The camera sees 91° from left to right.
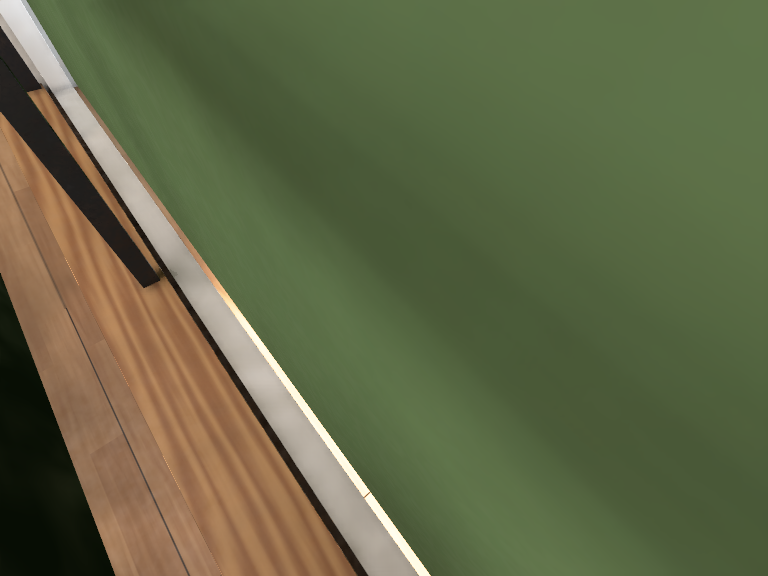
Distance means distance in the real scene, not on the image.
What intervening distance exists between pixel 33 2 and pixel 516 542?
2.282 m

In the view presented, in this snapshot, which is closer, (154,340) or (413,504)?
(413,504)

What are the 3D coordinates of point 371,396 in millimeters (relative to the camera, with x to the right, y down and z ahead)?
(-16, 137, 475)

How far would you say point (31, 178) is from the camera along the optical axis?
1594 mm

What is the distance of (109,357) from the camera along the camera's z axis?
1725mm

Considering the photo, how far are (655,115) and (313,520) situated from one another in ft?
3.717

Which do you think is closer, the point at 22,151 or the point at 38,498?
the point at 38,498

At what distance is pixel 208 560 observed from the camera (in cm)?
134.0

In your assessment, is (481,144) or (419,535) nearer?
(481,144)

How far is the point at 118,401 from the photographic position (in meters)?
1.620

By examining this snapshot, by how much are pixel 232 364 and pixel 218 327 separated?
15.5cm

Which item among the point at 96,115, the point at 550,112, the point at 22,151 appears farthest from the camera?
the point at 96,115

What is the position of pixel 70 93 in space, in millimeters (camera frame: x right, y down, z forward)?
(-1676, -1040, 2004)

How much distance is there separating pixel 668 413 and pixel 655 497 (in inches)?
2.23

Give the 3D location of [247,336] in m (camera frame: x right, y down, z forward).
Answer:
(-0.472, 0.168, 1.295)

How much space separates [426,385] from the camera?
310 millimetres

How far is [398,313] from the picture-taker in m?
0.280

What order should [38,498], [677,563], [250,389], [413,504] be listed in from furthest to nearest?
[250,389] → [413,504] → [677,563] → [38,498]

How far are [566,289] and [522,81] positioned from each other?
7.6cm

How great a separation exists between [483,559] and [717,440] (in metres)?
0.429

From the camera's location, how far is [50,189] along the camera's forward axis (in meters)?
1.567

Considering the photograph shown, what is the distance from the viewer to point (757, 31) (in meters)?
0.075

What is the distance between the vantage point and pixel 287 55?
21.7 cm
